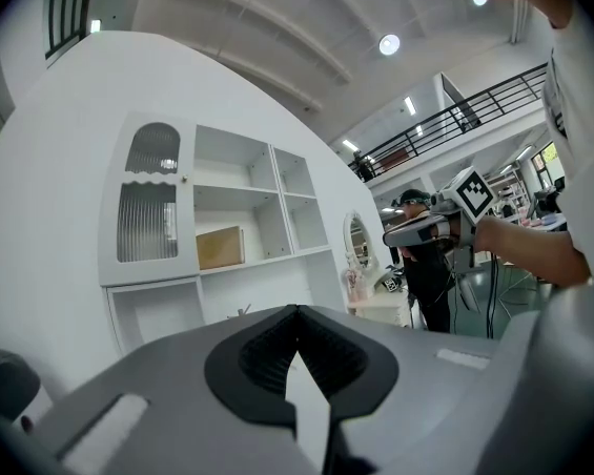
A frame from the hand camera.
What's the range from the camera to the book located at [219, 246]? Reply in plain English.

The book located at [219, 246] is at a depth of 0.602 m.

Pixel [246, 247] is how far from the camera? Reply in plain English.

Pixel [246, 247] is at a depth of 0.806 m.

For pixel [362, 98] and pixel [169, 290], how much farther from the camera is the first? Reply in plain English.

Pixel [362, 98] is more remote from the camera than pixel [169, 290] by 3.215 m.

